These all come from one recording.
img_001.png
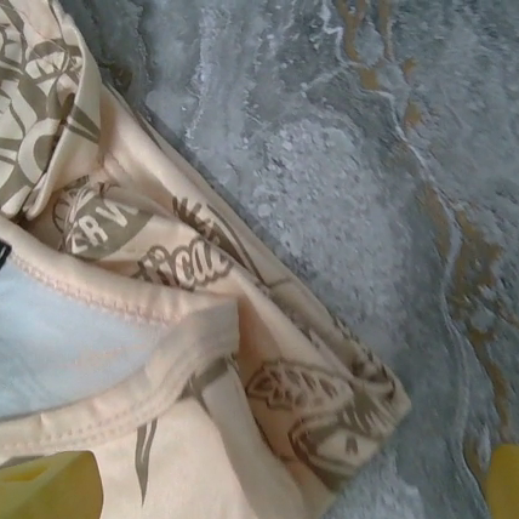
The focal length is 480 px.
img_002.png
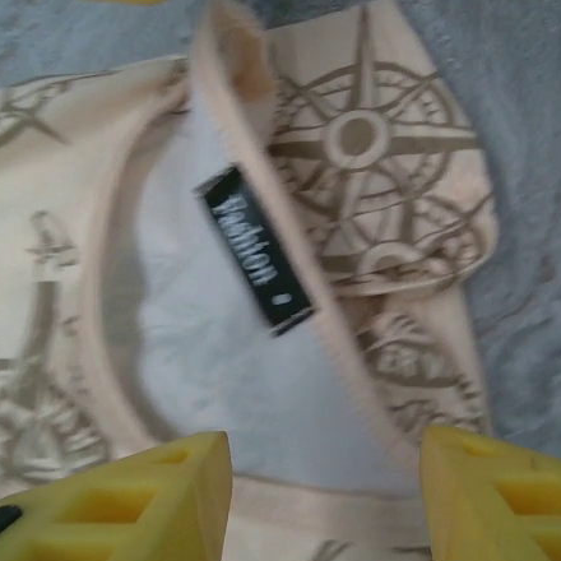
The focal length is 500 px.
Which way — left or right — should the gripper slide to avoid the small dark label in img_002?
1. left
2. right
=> 2
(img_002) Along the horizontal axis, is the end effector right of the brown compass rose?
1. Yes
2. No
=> 2
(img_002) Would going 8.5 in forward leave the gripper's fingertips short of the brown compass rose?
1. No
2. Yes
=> 1
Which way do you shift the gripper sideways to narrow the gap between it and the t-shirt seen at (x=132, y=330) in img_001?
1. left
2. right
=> 1
